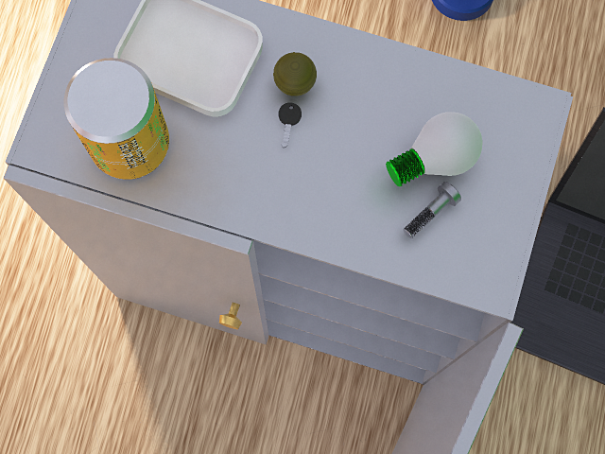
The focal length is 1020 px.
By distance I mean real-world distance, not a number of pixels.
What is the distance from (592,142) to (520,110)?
1.730 feet

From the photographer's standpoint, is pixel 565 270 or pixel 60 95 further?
pixel 565 270

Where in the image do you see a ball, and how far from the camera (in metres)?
(295, 74), 0.912 metres

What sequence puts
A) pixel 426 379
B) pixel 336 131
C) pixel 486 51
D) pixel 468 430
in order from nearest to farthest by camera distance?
pixel 468 430 < pixel 336 131 < pixel 426 379 < pixel 486 51

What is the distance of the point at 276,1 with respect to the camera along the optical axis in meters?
1.64

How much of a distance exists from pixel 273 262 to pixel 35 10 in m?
0.79

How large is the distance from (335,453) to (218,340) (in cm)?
23.5

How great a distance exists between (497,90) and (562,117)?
6.5cm

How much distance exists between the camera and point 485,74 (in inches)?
37.59

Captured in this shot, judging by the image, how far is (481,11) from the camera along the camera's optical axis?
1618 millimetres

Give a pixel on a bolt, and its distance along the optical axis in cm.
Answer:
(433, 208), 90.5 cm

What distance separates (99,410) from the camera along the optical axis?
1.48 meters

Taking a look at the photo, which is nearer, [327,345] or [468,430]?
[468,430]

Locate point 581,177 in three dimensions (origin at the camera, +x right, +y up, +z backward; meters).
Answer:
(0.407, 0.072, -1.490)

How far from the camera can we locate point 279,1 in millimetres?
1643

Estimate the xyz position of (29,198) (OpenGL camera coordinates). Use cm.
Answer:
(-26.1, 2.8, -98.0)

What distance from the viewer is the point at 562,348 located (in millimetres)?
1499

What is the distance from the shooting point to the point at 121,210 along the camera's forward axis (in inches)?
36.21

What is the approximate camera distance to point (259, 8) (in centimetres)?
96.9
